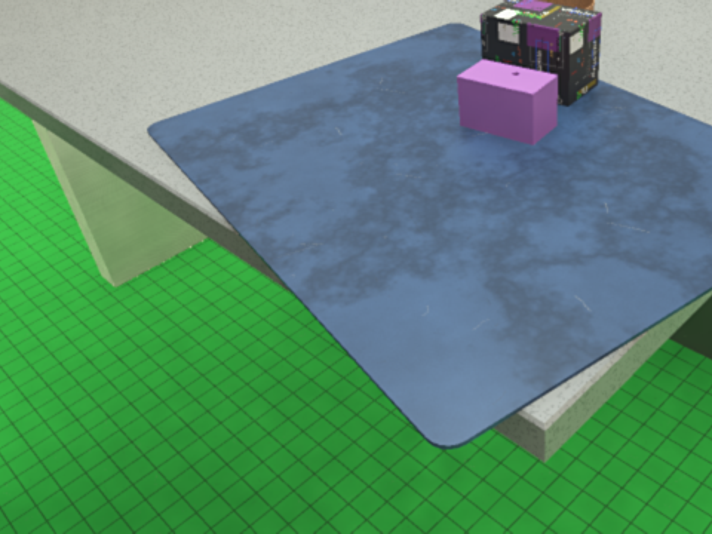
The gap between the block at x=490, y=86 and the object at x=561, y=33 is 3cm.
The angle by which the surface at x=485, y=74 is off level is 2°.
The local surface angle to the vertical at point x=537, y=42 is 0°.
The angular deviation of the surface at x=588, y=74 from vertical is 0°.
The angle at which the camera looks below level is 37°.
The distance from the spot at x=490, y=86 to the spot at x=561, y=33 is 7cm.
